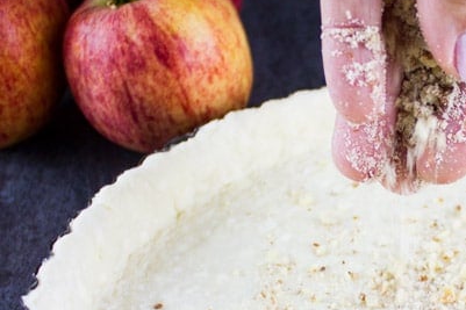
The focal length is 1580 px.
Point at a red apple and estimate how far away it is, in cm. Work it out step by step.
Pixel: (158, 60)
Edges: (72, 88), (244, 33)
Apparent size = √((244 − 72)² + (88 − 33)²) = 181 px
True size ≈ 6.8 cm
Depth = focal length × true size ÷ apparent size = 1580 × 6.8 ÷ 181 = 59.4 cm
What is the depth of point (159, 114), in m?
0.596
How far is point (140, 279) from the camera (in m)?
0.543
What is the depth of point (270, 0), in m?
0.753
